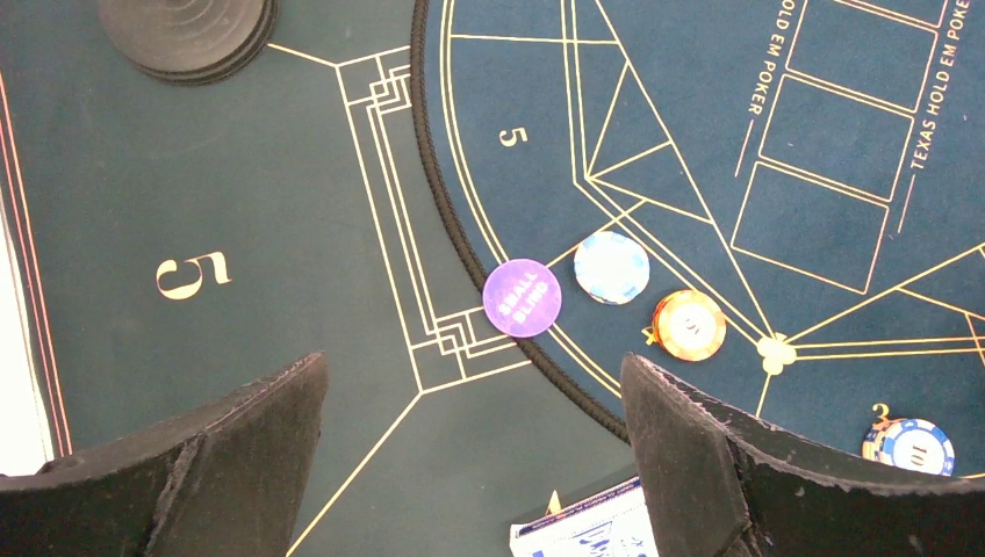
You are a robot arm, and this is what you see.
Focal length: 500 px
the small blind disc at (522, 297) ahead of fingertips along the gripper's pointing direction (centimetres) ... 11
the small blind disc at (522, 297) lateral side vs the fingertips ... right
